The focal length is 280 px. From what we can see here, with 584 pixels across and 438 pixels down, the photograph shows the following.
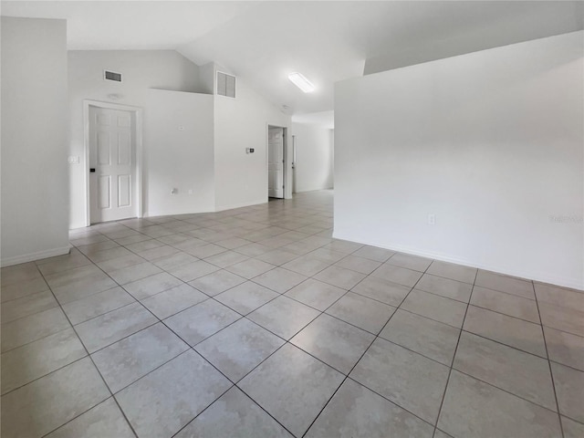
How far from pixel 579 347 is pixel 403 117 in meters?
2.68

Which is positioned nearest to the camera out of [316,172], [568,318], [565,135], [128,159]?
[568,318]

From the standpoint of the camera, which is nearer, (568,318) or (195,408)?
(195,408)

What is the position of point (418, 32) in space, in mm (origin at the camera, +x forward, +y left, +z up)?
(3658, -1670, 2466)

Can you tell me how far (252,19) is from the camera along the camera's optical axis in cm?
436

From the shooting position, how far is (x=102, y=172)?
16.2ft

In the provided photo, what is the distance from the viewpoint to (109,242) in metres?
3.87

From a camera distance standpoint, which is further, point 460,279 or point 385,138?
point 385,138

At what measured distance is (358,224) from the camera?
3941 mm

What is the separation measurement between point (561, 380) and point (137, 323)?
254 cm

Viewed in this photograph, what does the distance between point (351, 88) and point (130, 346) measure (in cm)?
375

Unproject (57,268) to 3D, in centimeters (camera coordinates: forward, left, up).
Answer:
(291, 246, -52)

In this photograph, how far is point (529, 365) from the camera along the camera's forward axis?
1555 millimetres

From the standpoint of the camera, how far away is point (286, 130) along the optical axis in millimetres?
7828

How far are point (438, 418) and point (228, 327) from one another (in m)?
1.29

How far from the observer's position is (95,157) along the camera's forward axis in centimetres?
480

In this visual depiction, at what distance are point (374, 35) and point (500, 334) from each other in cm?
394

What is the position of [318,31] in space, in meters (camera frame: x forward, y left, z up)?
(4.18, -0.41, 2.83)

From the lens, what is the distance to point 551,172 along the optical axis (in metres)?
2.61

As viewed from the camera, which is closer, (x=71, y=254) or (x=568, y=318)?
(x=568, y=318)

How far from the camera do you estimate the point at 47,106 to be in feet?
10.3

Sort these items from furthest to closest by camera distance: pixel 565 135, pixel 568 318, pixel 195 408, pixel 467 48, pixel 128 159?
pixel 128 159, pixel 467 48, pixel 565 135, pixel 568 318, pixel 195 408

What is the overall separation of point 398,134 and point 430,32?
147 cm
